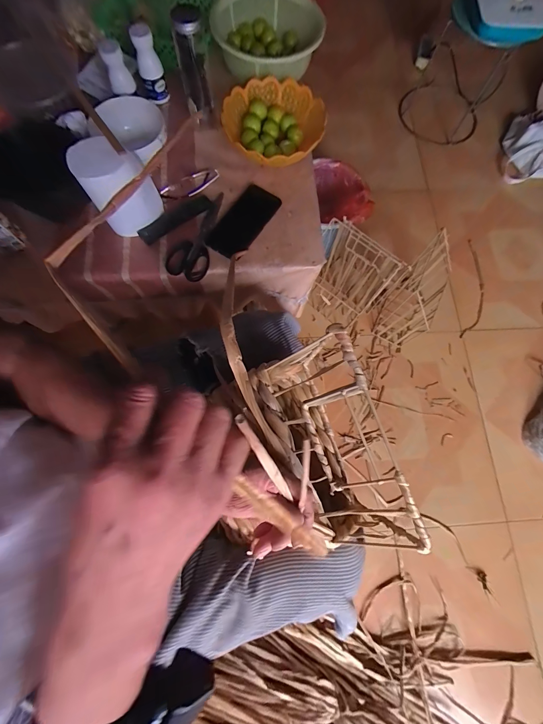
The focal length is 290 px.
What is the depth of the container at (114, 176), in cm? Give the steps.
Edge pixels: (82, 139), (144, 228)
True size across the line of sight ≈ 18.2 cm
Size in the image = √((144 - 82)² + (228 - 139)²) = 108 px
Distance = focal length · true size / size in the image = 290 · 18.2 / 108 = 48.9 cm
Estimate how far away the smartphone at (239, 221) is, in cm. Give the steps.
Edge pixels: (267, 190), (217, 253)
True size across the line of sight ≈ 15.4 cm
Size in the image = √((267 - 217)² + (253 - 190)²) = 80 px
Distance = focal length · true size / size in the image = 290 · 15.4 / 80 = 55.8 cm
